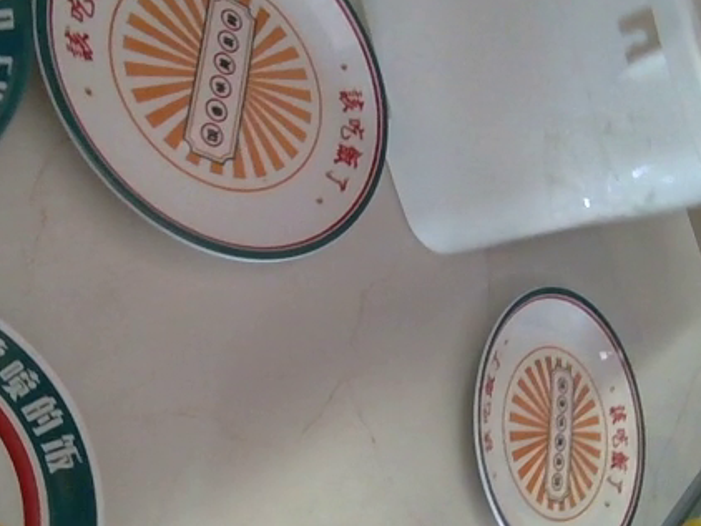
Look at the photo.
* **Distance (the point at (540, 244), the point at (180, 57)) (mm):** 274
* **the point at (540, 244) depth (from camera) (mm):** 461
* **the point at (671, 521) distance from viewpoint (mm):** 499
* **extra depth of the point at (680, 307) over the point at (180, 57) (mm):** 268
